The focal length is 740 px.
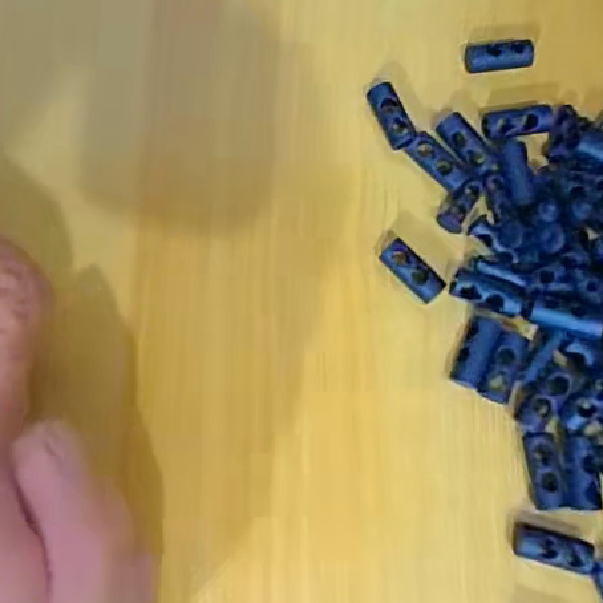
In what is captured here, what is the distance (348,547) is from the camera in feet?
0.63

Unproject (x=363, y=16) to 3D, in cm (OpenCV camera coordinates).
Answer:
(1.8, -8.3, 20.9)

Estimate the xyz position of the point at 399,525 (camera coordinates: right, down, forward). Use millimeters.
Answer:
(24, 55, 192)

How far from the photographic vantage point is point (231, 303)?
0.20 m

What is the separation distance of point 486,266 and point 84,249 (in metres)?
0.11

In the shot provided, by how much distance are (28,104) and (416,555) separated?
0.16m

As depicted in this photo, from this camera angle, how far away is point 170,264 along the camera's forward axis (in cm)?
19.8

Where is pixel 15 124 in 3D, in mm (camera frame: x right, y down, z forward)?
(-80, -49, 202)

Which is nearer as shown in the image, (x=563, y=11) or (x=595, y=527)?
(x=595, y=527)

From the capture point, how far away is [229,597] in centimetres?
19.0

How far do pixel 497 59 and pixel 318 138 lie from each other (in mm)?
55

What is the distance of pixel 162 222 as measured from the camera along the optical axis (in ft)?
0.65

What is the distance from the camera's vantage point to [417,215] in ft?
0.67

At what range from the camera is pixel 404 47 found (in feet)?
0.69

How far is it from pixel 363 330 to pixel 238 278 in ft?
0.12

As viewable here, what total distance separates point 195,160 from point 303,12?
2.09 inches

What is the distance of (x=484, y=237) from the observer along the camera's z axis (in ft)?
0.65

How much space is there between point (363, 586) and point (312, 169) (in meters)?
0.11

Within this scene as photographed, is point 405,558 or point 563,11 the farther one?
point 563,11

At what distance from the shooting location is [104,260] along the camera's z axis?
198 millimetres
